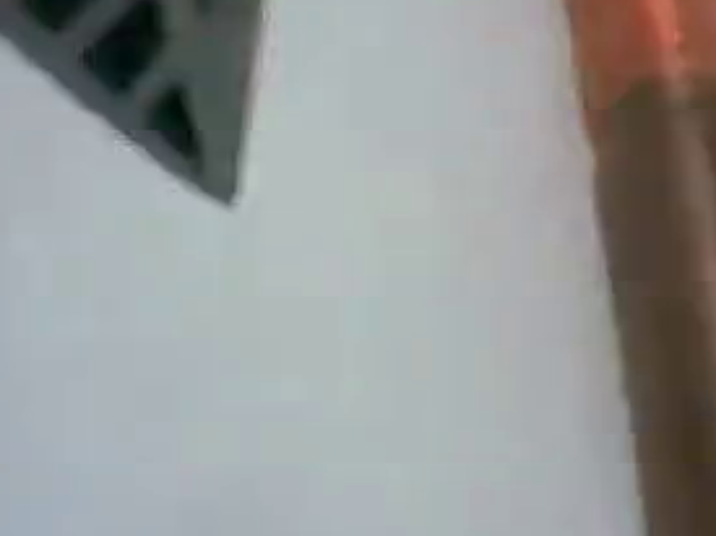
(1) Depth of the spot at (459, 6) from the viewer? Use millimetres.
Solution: 133 mm
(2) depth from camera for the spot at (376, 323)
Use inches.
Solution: 5.9 in
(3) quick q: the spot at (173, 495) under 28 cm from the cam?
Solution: yes
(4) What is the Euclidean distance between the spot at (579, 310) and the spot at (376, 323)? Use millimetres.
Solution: 26 mm
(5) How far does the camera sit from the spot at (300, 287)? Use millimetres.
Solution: 149 mm
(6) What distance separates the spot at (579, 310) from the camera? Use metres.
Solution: 0.146 m
